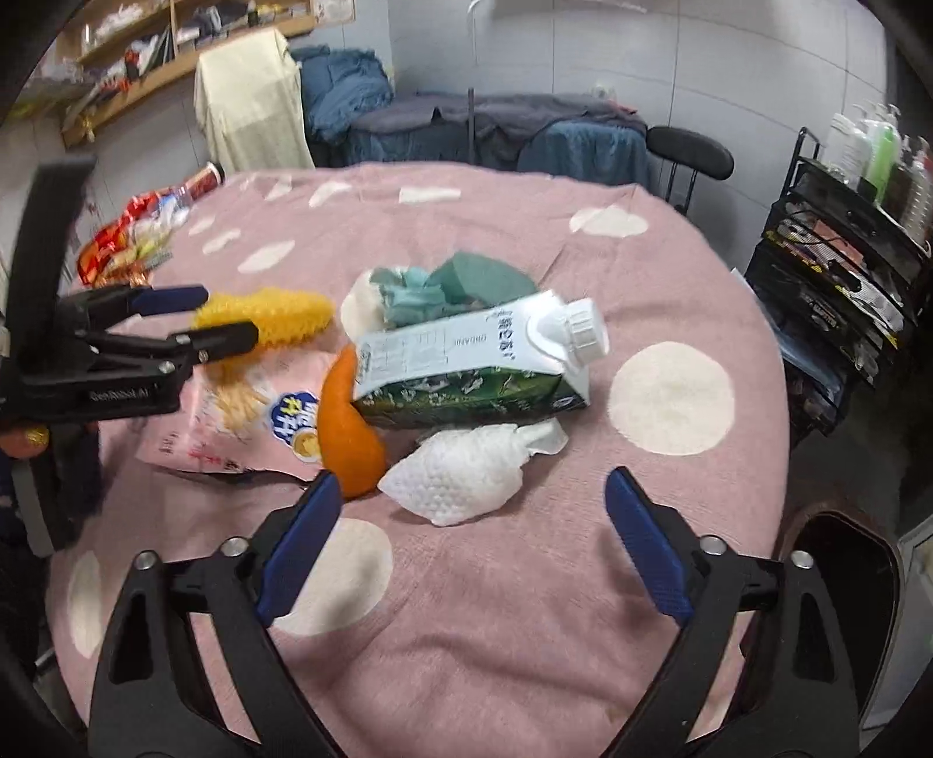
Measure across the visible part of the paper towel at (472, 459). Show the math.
Real span ≈ 4.2 cm
Endpoints: (447, 430), (507, 501)
Span in pixels = √((507 − 447)² + (501 − 430)²) = 93 px
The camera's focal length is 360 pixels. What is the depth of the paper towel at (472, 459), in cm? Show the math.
Depth = focal length × real span ÷ span in pixels = 360 × 4.2 ÷ 93 = 16.3 cm
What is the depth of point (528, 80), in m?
1.246
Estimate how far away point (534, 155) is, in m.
0.756
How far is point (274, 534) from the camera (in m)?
0.074
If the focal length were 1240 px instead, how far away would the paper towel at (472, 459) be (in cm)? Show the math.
Depth = focal length × real span ÷ span in pixels = 1240 × 4.2 ÷ 93 = 56.0 cm
